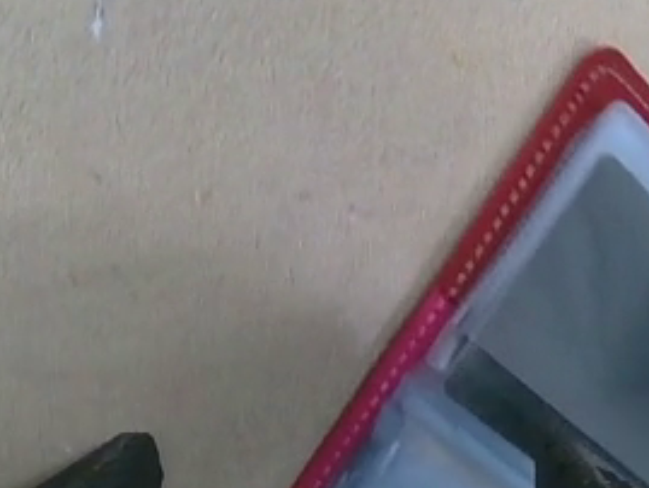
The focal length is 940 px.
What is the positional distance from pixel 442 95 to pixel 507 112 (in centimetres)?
1.4

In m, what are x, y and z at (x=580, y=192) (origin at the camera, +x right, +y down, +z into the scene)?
(0.048, -0.010, 0.173)

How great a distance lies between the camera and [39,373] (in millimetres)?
146

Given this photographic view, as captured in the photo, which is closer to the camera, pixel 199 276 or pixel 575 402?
pixel 199 276

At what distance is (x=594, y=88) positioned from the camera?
17.7 centimetres

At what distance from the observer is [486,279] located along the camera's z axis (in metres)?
0.17

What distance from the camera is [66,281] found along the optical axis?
0.15 metres

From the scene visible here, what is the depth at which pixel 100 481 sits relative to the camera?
12.0 centimetres

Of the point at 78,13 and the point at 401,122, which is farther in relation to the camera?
the point at 401,122

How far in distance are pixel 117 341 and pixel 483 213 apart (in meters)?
0.07

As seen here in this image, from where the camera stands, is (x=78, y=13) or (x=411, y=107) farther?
(x=411, y=107)

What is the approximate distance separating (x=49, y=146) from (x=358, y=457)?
7.4 cm

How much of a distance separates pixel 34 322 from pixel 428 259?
2.70 inches

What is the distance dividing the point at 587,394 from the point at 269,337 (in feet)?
0.21

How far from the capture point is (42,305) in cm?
14.5

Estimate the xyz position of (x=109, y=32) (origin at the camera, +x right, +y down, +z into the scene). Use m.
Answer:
(-0.032, -0.031, 0.145)

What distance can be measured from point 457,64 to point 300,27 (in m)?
0.03

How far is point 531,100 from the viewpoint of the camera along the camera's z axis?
176 mm

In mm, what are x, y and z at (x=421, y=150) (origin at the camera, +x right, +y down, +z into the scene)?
(17, -16, 168)

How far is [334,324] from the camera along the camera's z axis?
0.541ft

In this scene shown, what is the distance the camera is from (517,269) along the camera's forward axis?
0.17 m
